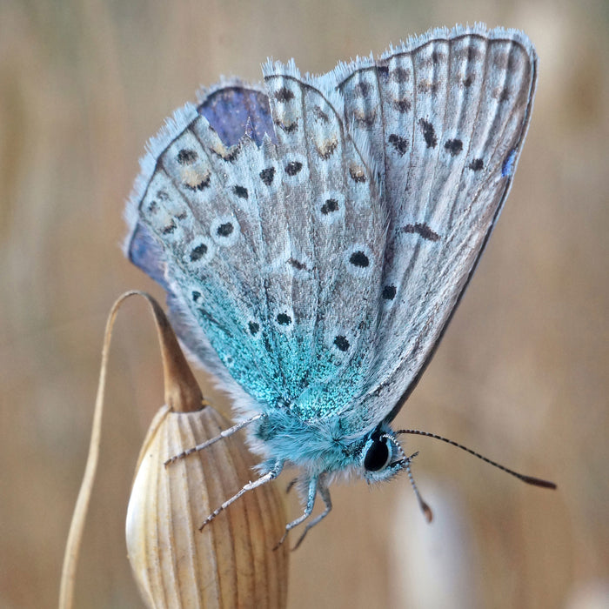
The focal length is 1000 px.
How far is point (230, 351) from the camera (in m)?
0.049
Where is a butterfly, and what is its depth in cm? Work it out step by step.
Location: (331, 237)
Opposite edges: (205, 523), (438, 29)
Span in pixels = √((438 - 205)² + (523 - 29)²) = 546 px
True span ≈ 2.5 cm
Depth = focal length × true span / span in pixels = 1000 × 2.5 / 546 = 4.6 cm
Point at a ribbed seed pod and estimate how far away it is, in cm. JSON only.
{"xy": [186, 506], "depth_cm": 4.1}
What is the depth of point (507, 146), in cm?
4.4
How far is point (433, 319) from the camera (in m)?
0.044
